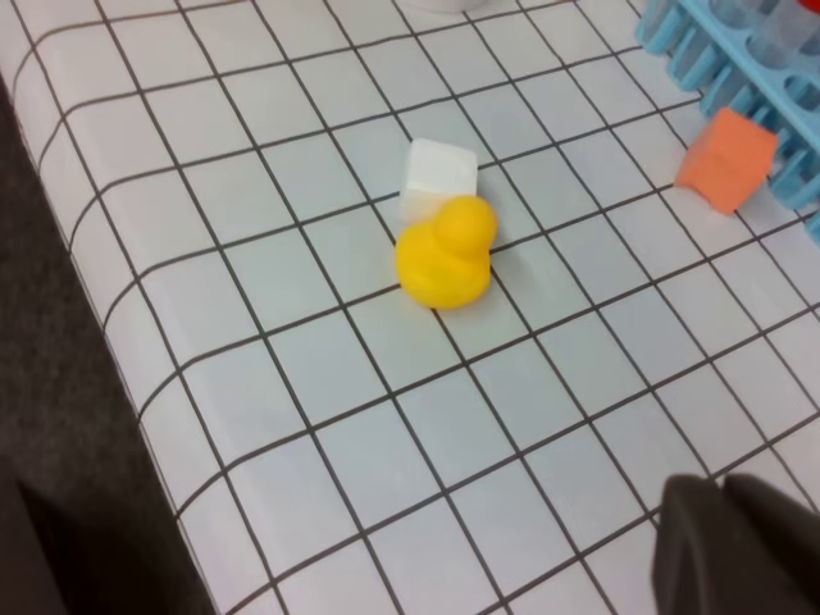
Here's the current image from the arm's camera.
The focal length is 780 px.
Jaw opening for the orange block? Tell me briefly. 4 cm
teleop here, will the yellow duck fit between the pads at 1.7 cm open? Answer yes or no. no
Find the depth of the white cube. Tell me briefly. About 37 cm from the camera.
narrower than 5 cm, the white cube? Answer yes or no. yes
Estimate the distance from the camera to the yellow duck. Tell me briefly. Estimated at 35 cm.
